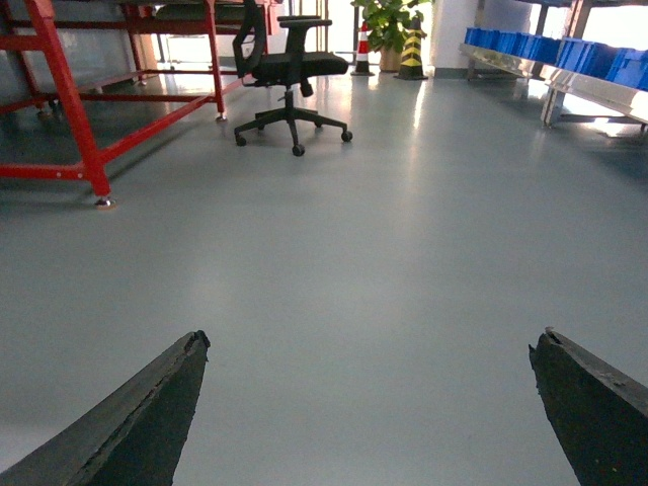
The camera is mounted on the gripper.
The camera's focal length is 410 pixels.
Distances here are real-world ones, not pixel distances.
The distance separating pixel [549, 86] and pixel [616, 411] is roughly 2.8 m.
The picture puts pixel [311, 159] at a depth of 2.0 m.
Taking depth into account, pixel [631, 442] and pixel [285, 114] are 2.3 m apart.
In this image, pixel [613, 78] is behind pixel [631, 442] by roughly 1.8 m.
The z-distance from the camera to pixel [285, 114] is 2.2 m.
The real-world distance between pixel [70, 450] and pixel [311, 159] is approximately 2.0 m.
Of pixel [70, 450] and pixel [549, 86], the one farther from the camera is pixel [549, 86].
